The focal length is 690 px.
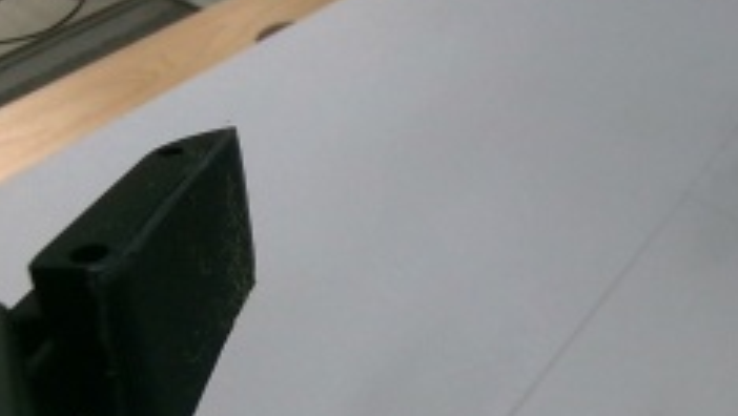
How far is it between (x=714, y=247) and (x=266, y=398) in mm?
228

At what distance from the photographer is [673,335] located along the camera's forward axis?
293mm

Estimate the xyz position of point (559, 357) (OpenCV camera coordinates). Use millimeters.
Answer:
(84, 66, 290)

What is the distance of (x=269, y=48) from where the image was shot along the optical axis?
49.0cm

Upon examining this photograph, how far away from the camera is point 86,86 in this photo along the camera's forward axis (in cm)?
51.2

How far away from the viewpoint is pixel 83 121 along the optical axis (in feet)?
1.58

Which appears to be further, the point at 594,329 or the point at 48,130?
the point at 48,130

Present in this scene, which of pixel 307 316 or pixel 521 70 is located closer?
pixel 307 316

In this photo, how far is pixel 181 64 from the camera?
52.5cm

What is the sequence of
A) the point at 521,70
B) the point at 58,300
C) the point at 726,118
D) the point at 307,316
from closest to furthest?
the point at 58,300, the point at 307,316, the point at 726,118, the point at 521,70

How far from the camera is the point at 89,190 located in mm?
397

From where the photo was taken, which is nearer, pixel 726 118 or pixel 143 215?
pixel 143 215

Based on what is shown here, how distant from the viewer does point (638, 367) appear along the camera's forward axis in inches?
11.14

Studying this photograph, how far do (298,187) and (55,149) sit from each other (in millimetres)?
179

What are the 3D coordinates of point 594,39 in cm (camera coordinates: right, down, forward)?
(16.1, -12.0, 47.5)

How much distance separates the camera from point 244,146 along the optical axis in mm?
414

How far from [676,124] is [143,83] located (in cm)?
36.3

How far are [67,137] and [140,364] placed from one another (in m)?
0.43

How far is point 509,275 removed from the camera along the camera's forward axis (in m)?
0.33

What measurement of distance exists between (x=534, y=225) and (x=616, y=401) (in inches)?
4.19

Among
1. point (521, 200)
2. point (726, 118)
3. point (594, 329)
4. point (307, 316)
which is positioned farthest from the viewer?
point (726, 118)

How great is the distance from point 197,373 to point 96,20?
6.731 feet

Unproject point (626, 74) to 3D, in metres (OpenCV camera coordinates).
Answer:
(0.172, -0.090, 0.443)
